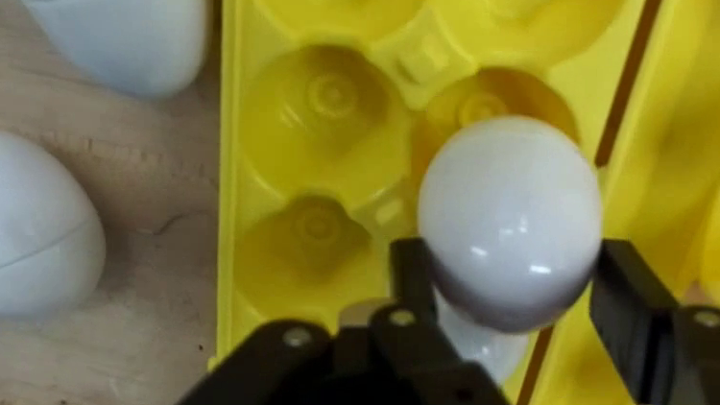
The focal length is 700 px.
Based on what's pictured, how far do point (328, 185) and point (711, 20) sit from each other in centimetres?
11.5

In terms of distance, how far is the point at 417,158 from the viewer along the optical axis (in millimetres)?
199

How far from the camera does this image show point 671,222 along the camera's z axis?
22.1 cm

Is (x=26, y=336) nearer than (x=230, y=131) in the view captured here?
No

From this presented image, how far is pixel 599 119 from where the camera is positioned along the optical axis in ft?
0.604

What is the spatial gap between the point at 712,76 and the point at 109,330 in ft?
0.746

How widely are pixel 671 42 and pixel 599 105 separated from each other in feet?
0.085

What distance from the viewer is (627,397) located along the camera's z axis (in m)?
0.249

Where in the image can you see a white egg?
(513, 216)

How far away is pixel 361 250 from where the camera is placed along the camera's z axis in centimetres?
22.0

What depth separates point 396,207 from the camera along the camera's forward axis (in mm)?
202

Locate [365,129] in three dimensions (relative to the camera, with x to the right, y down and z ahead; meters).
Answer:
(0.002, -0.021, 0.204)

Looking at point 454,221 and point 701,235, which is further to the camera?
point 701,235

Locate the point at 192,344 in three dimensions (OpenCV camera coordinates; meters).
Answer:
(-0.065, 0.055, 0.275)

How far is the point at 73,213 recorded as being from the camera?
22.1 cm

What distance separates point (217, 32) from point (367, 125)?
0.175ft

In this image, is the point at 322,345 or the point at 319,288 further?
the point at 319,288

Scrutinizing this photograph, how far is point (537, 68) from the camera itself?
7.04 inches
